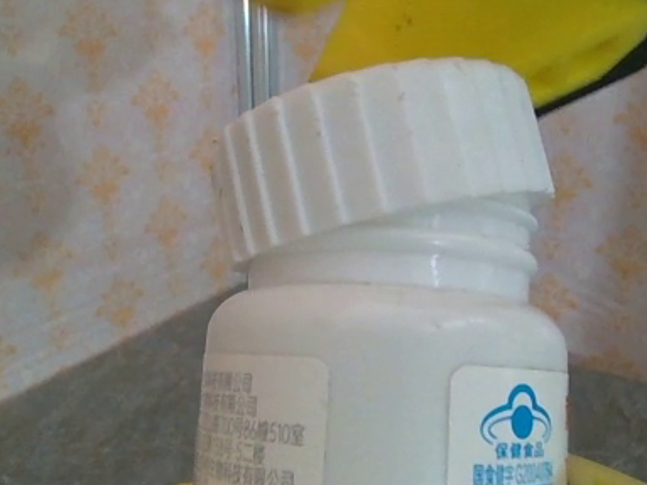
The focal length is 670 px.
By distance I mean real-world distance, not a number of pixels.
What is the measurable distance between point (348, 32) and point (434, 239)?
0.230 ft

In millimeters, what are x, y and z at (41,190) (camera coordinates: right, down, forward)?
(-232, -43, 564)

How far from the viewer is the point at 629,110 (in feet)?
1.881

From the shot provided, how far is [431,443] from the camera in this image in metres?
0.060

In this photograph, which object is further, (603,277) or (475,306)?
(603,277)

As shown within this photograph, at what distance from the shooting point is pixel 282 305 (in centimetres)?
6.6

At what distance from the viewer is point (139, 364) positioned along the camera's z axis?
2.003ft

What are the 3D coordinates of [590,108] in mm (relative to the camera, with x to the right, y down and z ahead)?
(243, -121, 590)

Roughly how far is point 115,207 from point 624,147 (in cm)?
47.0

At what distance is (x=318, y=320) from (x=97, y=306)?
0.608 metres

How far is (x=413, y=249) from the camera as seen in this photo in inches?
2.57

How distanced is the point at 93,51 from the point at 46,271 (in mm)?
193

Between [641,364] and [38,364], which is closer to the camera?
[38,364]

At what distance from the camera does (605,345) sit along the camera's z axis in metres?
0.636

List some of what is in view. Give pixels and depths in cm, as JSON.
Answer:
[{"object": "white pill bottle", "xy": [375, 441], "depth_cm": 6.0}]

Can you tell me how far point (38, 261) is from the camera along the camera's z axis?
570 millimetres

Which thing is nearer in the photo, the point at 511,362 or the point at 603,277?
the point at 511,362

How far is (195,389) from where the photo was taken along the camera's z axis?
566 millimetres
